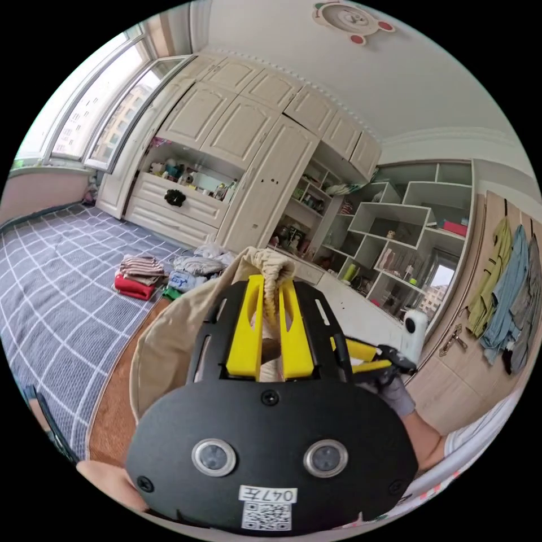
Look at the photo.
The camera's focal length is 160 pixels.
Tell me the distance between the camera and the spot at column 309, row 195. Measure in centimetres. 230 cm
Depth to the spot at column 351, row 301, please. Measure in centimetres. 173 cm
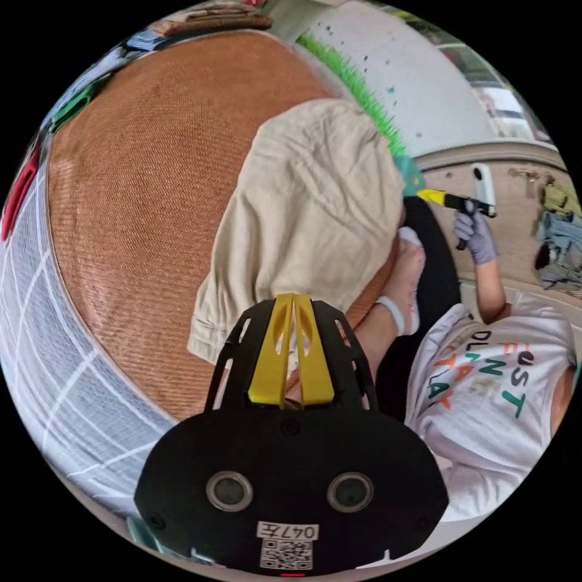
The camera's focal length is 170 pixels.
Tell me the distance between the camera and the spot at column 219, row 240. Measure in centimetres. 23 cm
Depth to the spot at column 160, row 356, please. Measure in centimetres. 22 cm
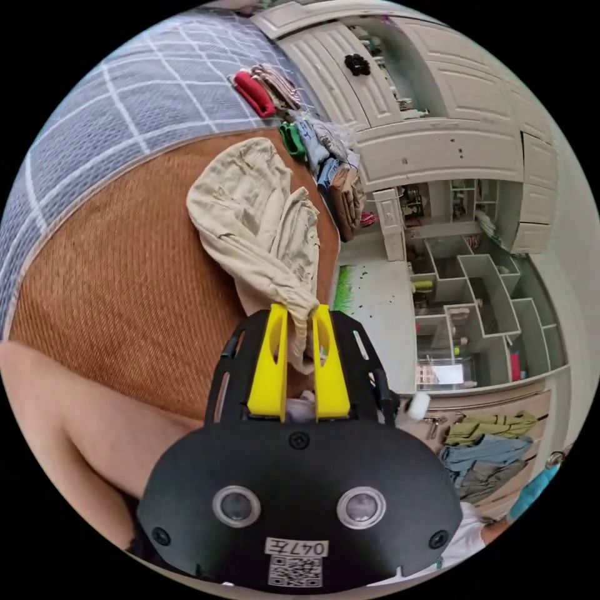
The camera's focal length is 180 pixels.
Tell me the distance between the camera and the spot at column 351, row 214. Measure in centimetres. 92 cm
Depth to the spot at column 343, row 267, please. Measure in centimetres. 240 cm
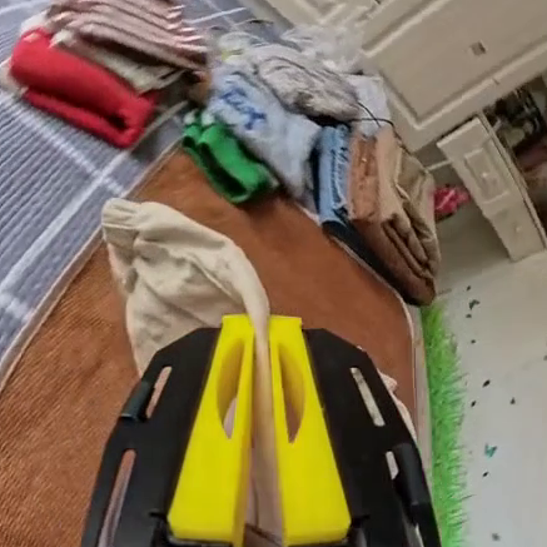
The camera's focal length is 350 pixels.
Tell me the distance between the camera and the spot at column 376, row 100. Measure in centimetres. 114 cm
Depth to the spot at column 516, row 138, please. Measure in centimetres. 185 cm
